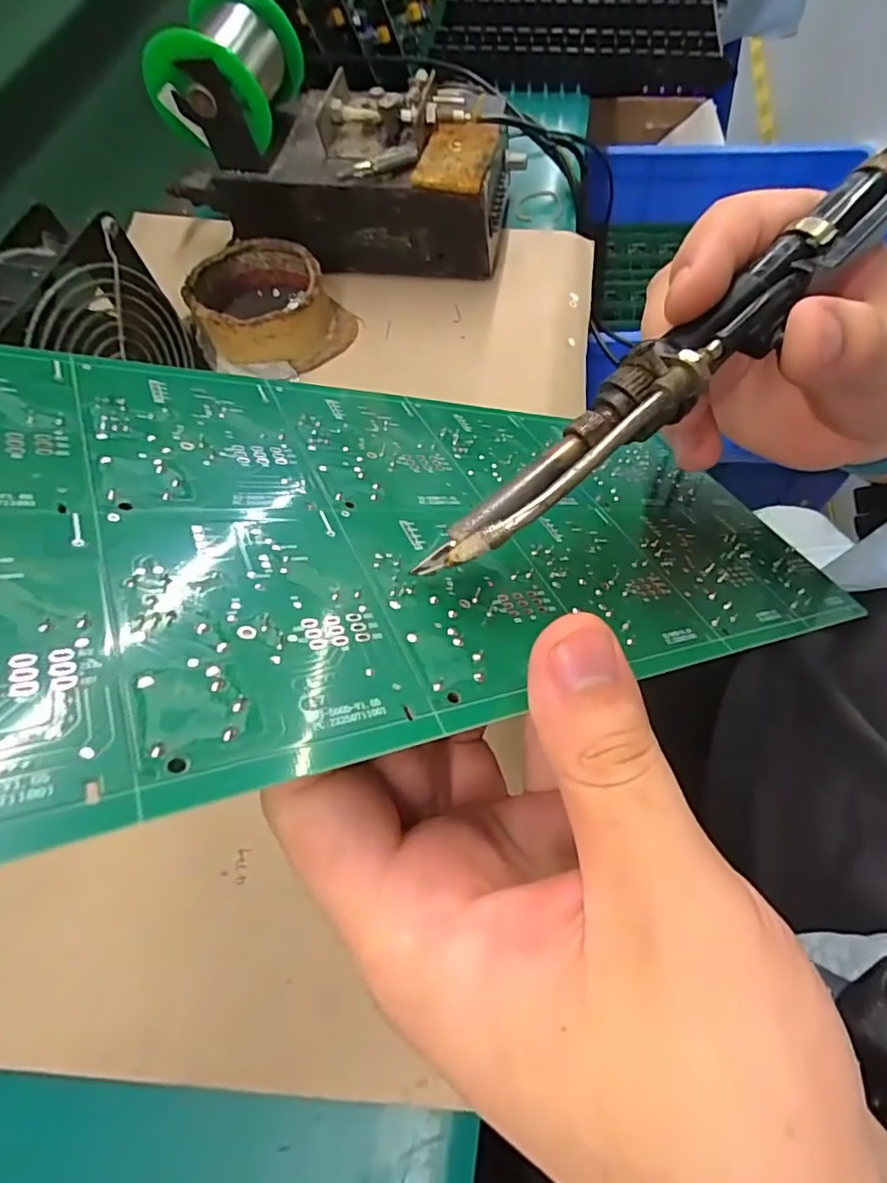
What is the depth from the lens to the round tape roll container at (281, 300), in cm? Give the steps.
Opposite edges: (191, 319), (358, 320)
Real size across the view ≈ 11.1 cm
Size in the image = √((358 - 191)² + (320 - 319)²) = 167 px
Focal length ≈ 610 px
Distance from the camera = focal length × real size / size in the image = 610 × 11.1 / 167 = 40.5 cm
